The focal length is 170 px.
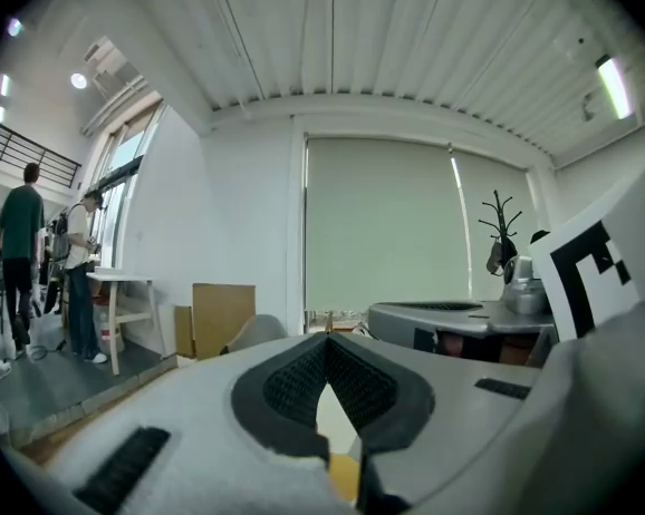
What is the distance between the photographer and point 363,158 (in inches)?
60.27

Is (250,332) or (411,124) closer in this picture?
(250,332)

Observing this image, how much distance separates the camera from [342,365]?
0.089 m

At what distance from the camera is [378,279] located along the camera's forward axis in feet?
4.793

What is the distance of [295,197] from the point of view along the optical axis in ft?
4.452

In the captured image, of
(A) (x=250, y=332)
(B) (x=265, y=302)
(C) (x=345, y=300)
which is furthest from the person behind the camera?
(C) (x=345, y=300)

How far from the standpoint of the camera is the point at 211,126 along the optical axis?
1.394 meters

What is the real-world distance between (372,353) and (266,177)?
159.8 cm

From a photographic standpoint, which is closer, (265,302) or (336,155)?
(265,302)

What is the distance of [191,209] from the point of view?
1385mm

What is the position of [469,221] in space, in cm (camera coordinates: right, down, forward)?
(156.2, -37.5, 143.3)

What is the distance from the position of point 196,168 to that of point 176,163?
40.2 cm

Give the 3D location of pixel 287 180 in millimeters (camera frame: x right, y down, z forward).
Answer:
(-308, -676, 1372)

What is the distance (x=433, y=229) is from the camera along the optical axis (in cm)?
145.2

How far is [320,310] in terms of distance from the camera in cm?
148.0

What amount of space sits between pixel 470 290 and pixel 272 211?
2065mm

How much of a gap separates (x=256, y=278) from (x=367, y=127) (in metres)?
1.790

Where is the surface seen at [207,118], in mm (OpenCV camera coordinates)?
(-1294, -1531, 1320)

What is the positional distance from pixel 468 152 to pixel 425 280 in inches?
67.97

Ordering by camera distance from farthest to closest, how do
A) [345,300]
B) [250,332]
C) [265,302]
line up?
[345,300] > [265,302] > [250,332]

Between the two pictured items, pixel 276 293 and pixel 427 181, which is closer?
pixel 276 293

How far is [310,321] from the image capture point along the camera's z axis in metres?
1.562

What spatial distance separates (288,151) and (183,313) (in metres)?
1.816
